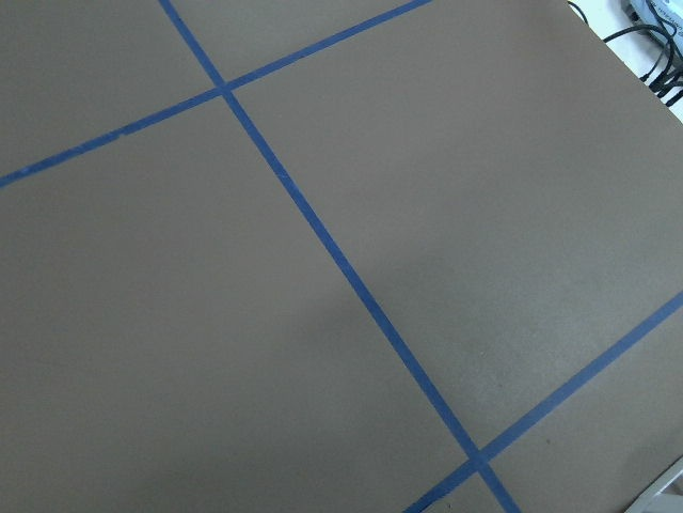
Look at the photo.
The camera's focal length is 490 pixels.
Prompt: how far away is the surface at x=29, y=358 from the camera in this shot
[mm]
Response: 364 millimeters

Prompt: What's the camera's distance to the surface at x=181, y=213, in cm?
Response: 41.9 centimeters

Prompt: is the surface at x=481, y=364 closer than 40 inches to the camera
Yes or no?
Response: yes

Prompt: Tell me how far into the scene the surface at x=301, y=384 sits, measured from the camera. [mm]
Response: 381 millimeters

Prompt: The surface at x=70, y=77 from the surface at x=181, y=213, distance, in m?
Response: 0.174 meters

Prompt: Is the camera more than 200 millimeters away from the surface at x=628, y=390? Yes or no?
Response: yes

